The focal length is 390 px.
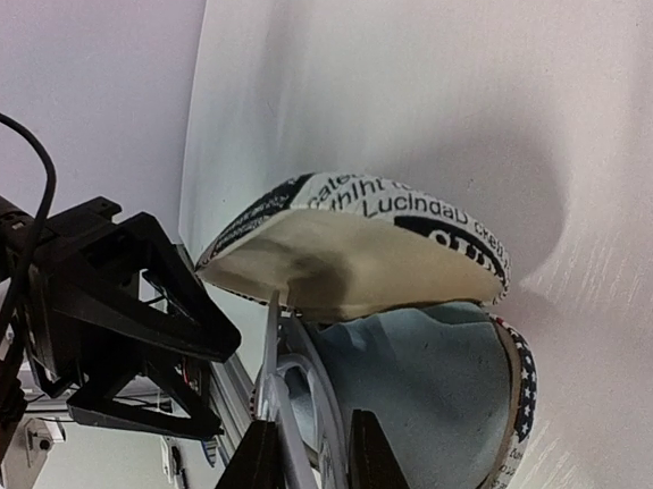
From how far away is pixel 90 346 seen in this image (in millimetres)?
176

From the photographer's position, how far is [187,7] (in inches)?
18.89

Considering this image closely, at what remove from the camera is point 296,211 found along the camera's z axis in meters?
0.09

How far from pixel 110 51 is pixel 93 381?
48.3cm

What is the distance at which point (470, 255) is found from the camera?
0.09 m

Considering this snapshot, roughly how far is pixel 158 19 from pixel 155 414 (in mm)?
532

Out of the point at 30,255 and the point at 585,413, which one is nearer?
the point at 585,413

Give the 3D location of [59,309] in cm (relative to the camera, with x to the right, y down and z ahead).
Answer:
(-10.5, 2.6, 12.8)

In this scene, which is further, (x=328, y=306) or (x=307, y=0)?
(x=307, y=0)

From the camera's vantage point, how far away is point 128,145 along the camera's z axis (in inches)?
20.17

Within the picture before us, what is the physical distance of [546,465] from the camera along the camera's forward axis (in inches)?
3.45

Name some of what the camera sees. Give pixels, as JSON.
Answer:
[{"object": "light-blue cloth", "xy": [427, 407]}]

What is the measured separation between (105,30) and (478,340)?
587 mm

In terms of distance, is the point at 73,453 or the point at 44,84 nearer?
the point at 44,84

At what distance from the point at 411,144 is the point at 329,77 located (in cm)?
7.5

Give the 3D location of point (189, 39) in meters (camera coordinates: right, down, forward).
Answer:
(-0.200, -0.305, 0.498)

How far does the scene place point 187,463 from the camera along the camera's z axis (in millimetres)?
563

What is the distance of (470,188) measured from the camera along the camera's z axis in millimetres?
117
